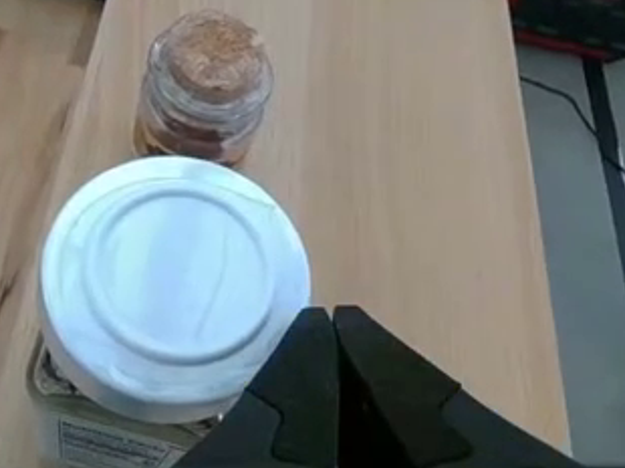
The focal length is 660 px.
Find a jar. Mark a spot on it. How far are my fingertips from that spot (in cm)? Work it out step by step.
Where the fingertips would meet: at (335, 337), depth ≈ 10.9 cm
Jar: at (206, 81), depth ≈ 19.3 cm
Ahead = object depth - fingertip depth = 19.3 - 10.9 = 8.4 cm
Right of the fingertips ≈ -3.0 cm
Down from the fingertips ≈ -6.1 cm
Distance = √(ahead² + right² + down²) = √(8.4² + (-3.0)² + (-6.1)²) = 10.8 cm
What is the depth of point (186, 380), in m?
0.103
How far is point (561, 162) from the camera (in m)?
1.754
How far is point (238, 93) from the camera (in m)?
0.197
